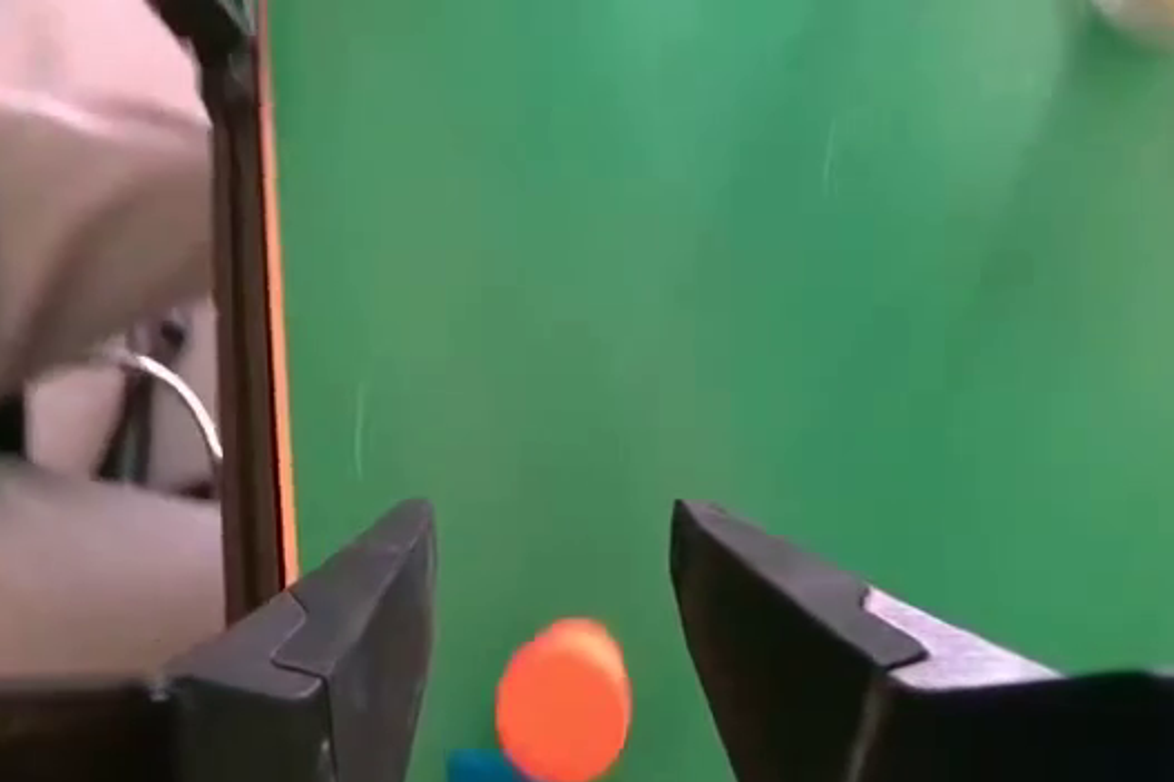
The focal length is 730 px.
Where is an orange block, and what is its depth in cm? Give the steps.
Pixel: (564, 698)
Edge pixels: (495, 704), (631, 704)
Span in the image = 631 − 495 = 136 px
Physical span ≈ 3.0 cm
Depth = focal length × physical span / span in the image = 730 × 3.0 / 136 = 16.1 cm
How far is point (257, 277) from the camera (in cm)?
26.8
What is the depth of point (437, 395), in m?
0.25
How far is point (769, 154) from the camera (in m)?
0.25
